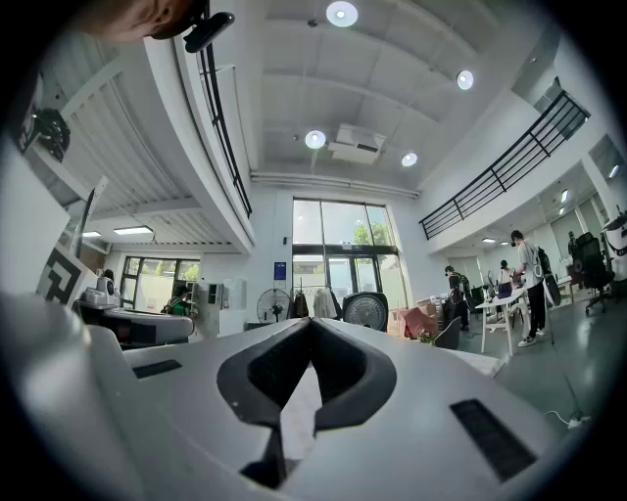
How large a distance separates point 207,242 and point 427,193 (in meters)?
7.17

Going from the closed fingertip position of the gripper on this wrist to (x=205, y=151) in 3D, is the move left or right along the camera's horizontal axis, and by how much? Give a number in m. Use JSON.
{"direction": "left", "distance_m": 1.169}

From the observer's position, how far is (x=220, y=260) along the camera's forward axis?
3.37m

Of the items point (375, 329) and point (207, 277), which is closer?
point (375, 329)

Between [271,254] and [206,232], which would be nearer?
[206,232]

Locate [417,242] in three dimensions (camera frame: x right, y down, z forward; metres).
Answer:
(3.621, -0.197, 4.506)

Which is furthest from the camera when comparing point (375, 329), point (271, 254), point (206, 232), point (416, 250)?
point (416, 250)

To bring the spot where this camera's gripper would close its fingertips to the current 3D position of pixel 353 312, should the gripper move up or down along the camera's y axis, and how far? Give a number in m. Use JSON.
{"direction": "down", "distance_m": 0.287}

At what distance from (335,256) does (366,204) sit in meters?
2.47

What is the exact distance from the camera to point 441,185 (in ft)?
12.45

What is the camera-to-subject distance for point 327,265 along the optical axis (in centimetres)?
406.9

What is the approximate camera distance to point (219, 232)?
113.79 inches

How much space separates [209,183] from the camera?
144.6cm

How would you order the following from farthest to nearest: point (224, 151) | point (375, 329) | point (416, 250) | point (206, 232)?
point (416, 250) > point (206, 232) > point (224, 151) > point (375, 329)

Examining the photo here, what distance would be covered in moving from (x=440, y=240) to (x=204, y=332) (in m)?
6.80

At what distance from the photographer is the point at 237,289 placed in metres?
2.94

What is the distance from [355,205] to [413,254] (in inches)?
102.24

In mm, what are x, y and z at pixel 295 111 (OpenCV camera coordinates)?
(-488, -3760, 3186)

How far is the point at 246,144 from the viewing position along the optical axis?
3166mm

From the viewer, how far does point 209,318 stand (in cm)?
250.4

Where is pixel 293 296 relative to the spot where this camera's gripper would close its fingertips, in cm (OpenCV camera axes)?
(-46.3, 111.6, 329.3)

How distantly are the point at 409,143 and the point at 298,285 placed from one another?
584.8 centimetres

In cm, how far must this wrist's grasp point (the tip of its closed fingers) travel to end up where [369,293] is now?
74.0

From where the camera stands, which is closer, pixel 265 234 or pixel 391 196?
pixel 265 234

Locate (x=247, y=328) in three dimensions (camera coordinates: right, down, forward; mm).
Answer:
(-1370, 1679, 2715)

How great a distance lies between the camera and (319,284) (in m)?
3.84

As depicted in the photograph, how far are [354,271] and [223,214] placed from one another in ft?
11.52
